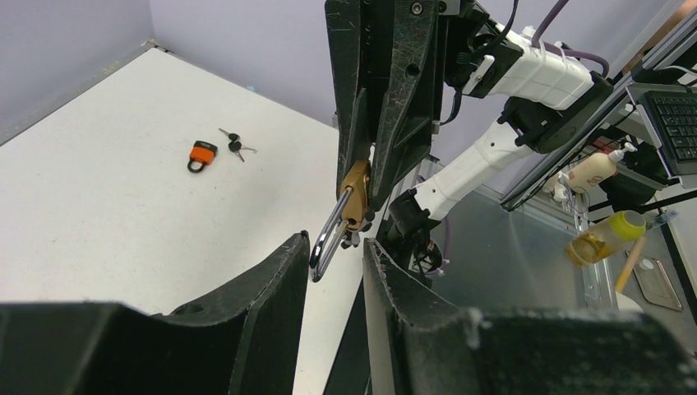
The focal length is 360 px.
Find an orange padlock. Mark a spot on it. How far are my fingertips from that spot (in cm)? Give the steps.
Where the fingertips would meet: at (334, 242), depth ≈ 14.9 cm
Orange padlock: at (204, 151), depth ≈ 72.8 cm
Forward = object depth − fingertip depth = 72.8 − 14.9 = 57.9 cm
Right of the fingertips ≈ -28.7 cm
Down from the fingertips ≈ -12.0 cm
Straight-line distance = √(forward² + right² + down²) = √(57.9² + (-28.7)² + (-12.0)²) = 65.7 cm
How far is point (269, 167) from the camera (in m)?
0.781
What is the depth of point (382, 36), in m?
0.215
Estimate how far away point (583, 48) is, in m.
0.710
